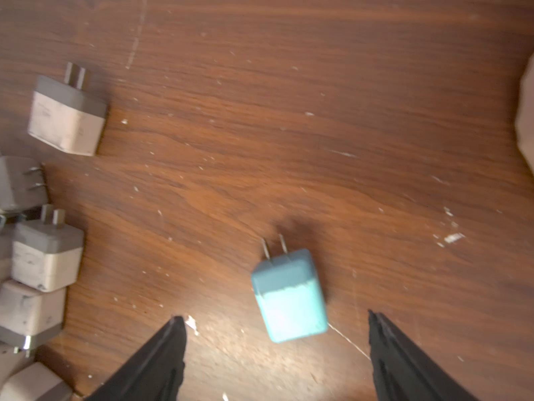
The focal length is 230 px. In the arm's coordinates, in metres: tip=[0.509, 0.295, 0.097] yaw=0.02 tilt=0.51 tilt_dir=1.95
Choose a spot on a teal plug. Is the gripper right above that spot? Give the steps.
Teal plug: pixel (285, 280)
Where the gripper would land: (278, 292)
Offset right in the image ~ 0.004 m
Offset up in the image ~ 0.008 m
Image right, in the arm's axes = (cos(yaw), sin(yaw)) = (cos(0.02), sin(0.02)) = (1.000, 0.020)
Image up, in the arm's axes = (-sin(yaw), cos(yaw)) = (-0.020, 1.000)
Move = offset right * image right + offset up * image up = 0.004 * (1.000, 0.020) + 0.008 * (-0.020, 1.000) = (0.004, 0.008) m
Target = tip + move = (0.509, 0.295) + (0.004, 0.008) = (0.513, 0.303) m
Distance to move = sqrt(0.004**2 + 0.008**2) = 0.009 m
Lined up (within 0.02 m)? 0.009 < 0.02, so yes
